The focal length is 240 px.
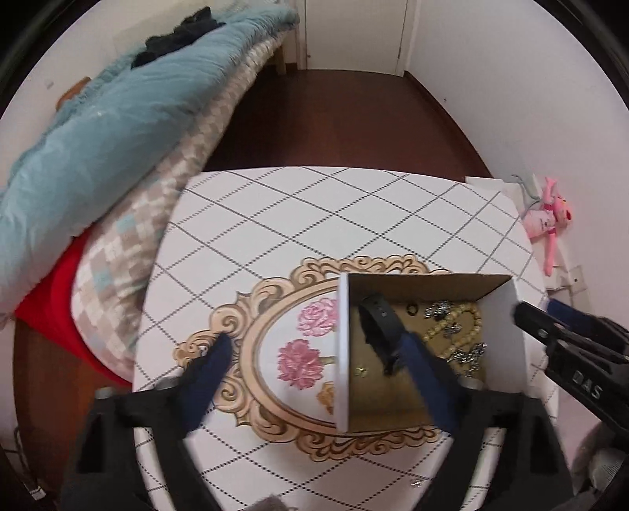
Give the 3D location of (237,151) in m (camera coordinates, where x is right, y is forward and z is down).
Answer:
(-0.376, 1.014, -0.552)

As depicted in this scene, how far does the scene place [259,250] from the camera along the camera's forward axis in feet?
0.885

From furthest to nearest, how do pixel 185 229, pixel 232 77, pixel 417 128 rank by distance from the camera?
pixel 417 128 → pixel 232 77 → pixel 185 229

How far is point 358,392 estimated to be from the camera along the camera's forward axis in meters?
0.203

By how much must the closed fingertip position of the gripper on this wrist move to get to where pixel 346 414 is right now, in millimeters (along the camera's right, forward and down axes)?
(19, 4, 61)

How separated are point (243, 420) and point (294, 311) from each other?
0.407ft

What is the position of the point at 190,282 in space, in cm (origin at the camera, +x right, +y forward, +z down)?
(-14.5, 25.1, 1.8)

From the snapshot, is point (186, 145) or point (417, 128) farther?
point (417, 128)

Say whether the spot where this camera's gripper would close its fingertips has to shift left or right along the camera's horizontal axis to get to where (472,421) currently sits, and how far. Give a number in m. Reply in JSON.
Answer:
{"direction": "right", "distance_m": 0.047}

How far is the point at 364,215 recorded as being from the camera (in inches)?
11.49

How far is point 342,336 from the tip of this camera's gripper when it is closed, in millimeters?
37

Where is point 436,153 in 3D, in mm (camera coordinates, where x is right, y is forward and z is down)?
(623, 1045, -590)

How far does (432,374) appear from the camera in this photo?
7.6 cm

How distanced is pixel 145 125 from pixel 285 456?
1.520 feet

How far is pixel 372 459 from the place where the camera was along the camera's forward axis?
0.565ft

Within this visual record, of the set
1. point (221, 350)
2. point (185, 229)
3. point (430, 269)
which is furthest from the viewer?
point (185, 229)

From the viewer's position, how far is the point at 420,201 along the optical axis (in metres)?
0.305

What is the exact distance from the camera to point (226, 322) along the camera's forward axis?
23.2cm

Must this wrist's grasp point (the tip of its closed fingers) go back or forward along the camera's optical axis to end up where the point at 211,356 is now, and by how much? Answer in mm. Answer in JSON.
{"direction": "back", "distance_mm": 47}

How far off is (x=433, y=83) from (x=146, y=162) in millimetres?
1792

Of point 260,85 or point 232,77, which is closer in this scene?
point 232,77

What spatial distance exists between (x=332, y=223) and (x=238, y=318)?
15.4 centimetres

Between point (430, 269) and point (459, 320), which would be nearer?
point (459, 320)

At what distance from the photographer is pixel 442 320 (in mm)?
225

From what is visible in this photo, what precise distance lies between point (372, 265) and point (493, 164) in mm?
1077

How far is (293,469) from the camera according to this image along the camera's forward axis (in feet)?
0.552

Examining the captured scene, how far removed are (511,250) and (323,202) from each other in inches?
11.36
